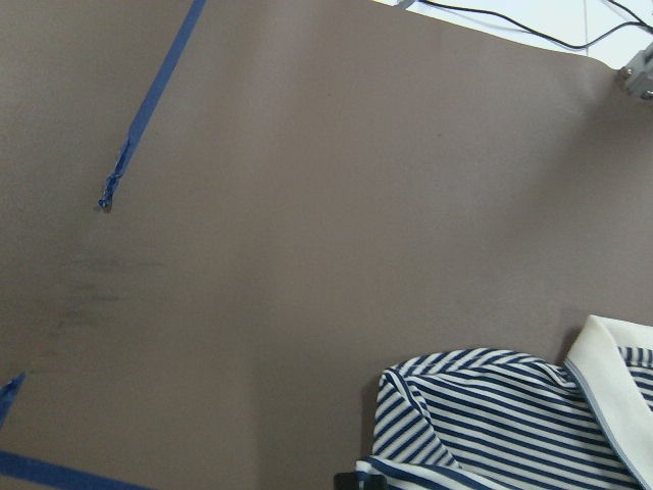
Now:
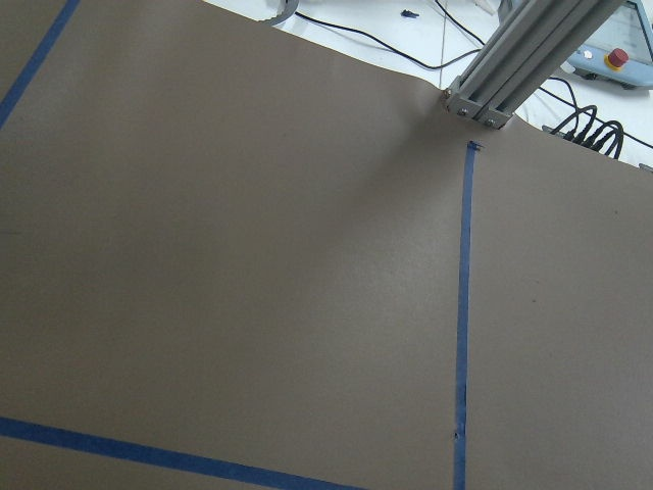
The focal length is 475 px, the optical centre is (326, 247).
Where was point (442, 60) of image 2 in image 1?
[586, 38]
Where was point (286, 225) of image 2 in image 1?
[453, 242]
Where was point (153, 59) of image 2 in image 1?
[288, 58]
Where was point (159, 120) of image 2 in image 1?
[300, 126]
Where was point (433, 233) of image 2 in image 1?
[630, 245]
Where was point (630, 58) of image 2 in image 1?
out of view
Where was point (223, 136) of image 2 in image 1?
[371, 140]
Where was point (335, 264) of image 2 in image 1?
[517, 289]
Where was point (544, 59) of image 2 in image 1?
out of view
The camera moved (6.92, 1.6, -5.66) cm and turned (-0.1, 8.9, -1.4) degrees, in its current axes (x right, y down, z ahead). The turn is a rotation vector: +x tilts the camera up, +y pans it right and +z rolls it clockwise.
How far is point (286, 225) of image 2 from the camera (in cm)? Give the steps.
In image 1: (453, 242)
Lens distortion: small
Without the rotation = (453, 242) rotated by (0.1, -8.9, 1.4) degrees = (377, 243)
Shift in x = 377 - 286 = 91 px
Pixels from centre = 377 - 326 = 51 px
Depth = (focal length · move right - pixels from centre · move ahead) / shift = (475 · 6.92 - 51 · (-5.66)) / 91 = (3287 - (-288.66)) / 91 = 3575.66 / 91 = 39.3 cm
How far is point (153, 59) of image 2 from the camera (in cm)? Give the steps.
In image 1: (288, 58)
Lens distortion: small
Without the rotation = (288, 58) rotated by (0.1, -8.9, 1.4) degrees = (217, 51)
Shift in x = 217 - 153 = 64 px
Pixels from centre = 217 - 326 = -109 px
Depth = (focal length · move right - pixels from centre · move ahead) / shift = (475 · 6.92 - (-109) · (-5.66)) / 64 = (3287 - 616.94) / 64 = 2670.06 / 64 = 41.7 cm
